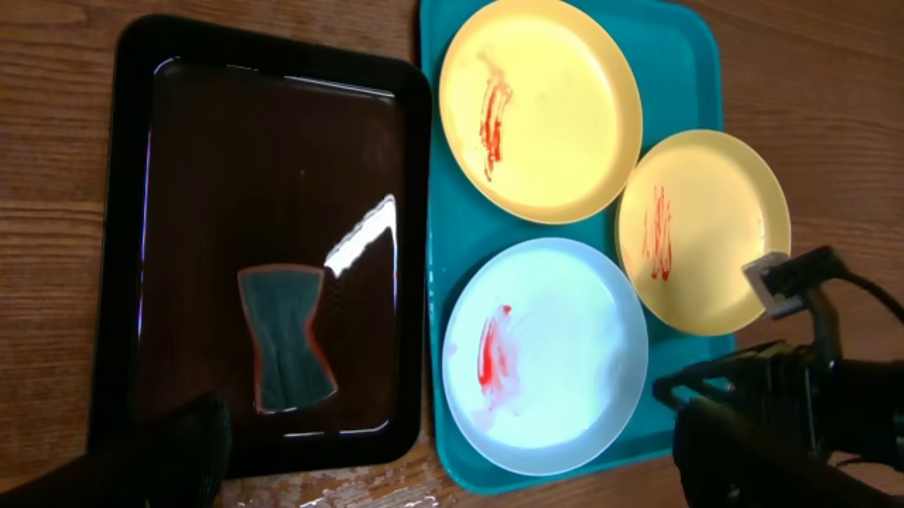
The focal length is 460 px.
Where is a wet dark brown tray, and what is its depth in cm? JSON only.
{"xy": [271, 127], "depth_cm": 31.4}
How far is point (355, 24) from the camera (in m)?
0.341
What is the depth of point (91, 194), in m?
0.281
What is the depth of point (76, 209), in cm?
27.8
